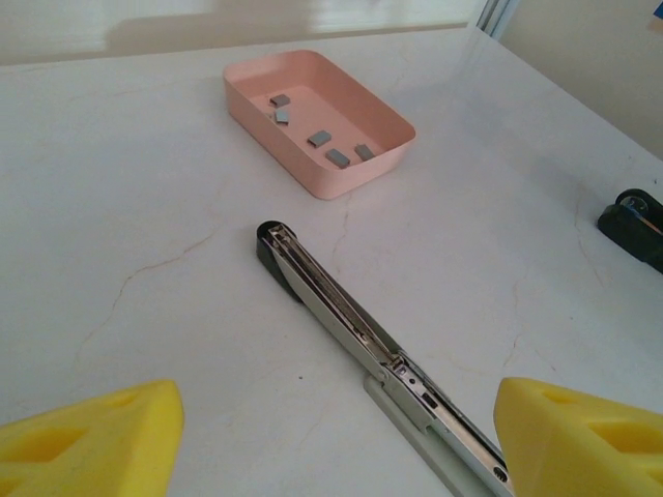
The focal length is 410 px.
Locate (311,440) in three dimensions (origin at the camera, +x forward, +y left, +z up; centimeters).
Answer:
(25.1, 1.3, -11.9)

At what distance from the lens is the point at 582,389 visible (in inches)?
12.46

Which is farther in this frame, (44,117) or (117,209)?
(44,117)

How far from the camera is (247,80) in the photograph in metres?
0.436

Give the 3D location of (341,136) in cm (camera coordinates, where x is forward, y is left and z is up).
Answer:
(44.8, -1.0, 12.3)

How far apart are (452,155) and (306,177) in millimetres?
199

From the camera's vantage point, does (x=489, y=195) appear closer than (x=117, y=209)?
No

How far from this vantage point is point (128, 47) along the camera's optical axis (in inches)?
18.45

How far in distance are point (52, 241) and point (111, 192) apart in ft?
0.203

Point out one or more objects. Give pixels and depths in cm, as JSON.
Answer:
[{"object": "pink tray", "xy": [342, 181], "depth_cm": 36.9}, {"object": "stapler", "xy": [342, 305], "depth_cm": 28.7}]

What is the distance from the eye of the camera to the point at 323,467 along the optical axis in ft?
0.799

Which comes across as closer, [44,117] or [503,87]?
[44,117]

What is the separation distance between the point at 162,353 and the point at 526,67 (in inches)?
28.16

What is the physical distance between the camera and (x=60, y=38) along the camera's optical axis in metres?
0.427

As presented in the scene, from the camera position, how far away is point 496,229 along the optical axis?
0.412 metres

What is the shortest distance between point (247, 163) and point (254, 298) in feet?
0.493

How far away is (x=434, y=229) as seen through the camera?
0.392 meters

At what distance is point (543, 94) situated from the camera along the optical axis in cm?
63.6
